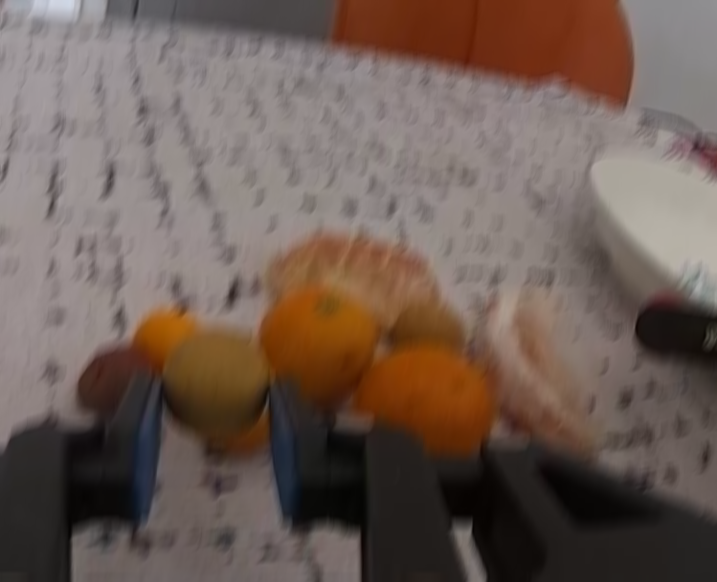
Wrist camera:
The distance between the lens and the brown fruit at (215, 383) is 136 millimetres.
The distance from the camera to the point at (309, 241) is 266 millimetres.
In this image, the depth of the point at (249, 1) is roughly 1611 millimetres.
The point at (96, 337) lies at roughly 213 millimetres from the camera.
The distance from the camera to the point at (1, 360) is 192 millimetres.
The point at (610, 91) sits 885 millimetres from the camera.
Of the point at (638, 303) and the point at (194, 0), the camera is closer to the point at (638, 303).
